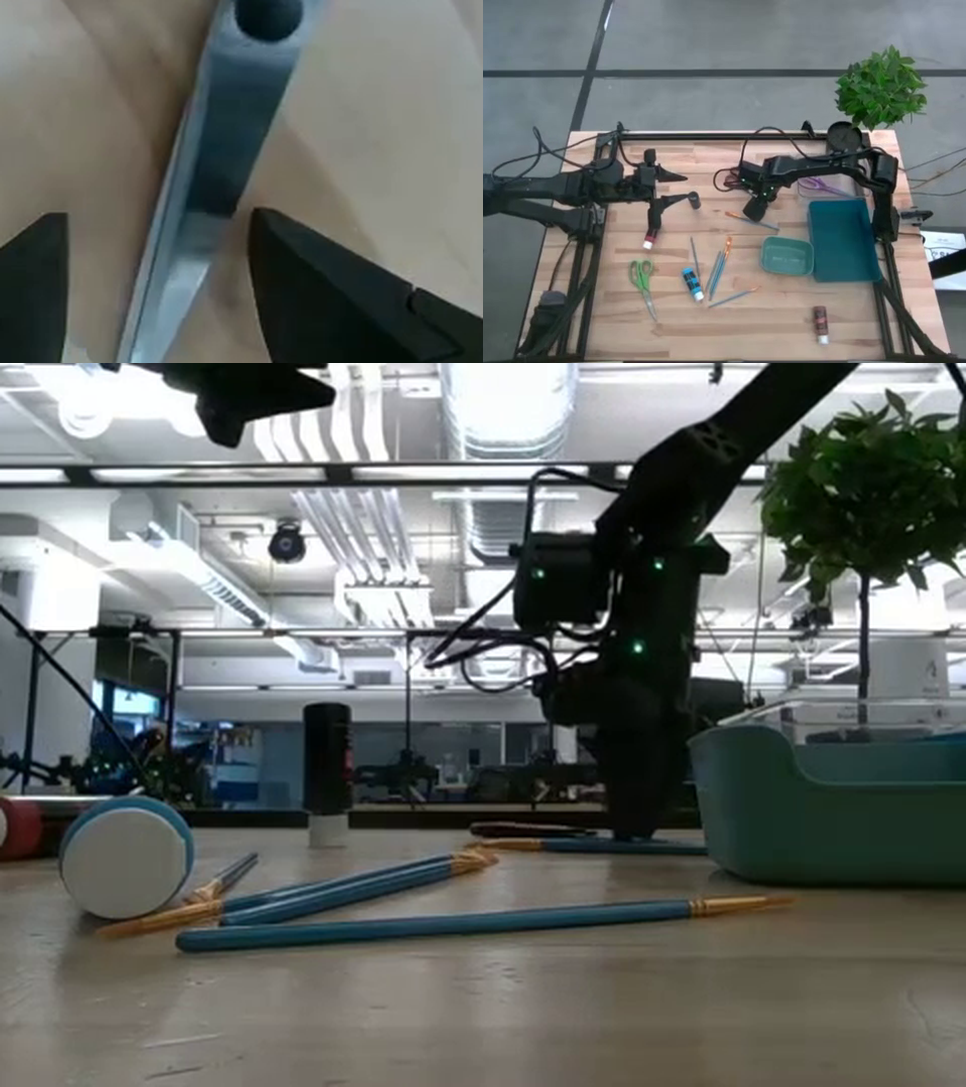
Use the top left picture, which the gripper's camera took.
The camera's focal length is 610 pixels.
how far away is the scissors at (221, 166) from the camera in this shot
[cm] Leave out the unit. 11
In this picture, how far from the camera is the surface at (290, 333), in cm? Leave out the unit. 9
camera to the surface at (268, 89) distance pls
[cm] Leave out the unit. 10
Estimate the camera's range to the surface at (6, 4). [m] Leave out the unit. 0.09
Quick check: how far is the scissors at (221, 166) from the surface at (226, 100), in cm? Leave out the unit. 1
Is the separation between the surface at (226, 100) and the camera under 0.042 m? No.
